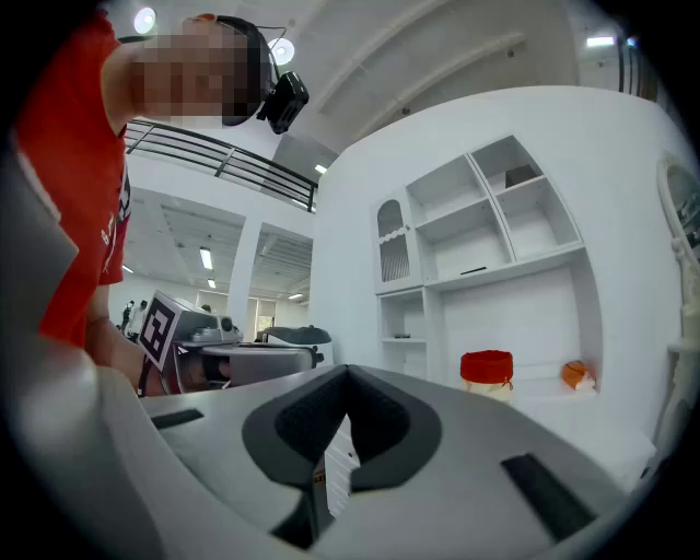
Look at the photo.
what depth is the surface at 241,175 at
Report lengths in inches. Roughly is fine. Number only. 80
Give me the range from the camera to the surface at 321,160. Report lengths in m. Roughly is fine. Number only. 3.05
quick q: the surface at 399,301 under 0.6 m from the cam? no
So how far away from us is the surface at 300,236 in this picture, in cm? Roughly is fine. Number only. 227
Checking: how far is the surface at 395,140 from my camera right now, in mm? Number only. 1381
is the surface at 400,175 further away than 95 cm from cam yes
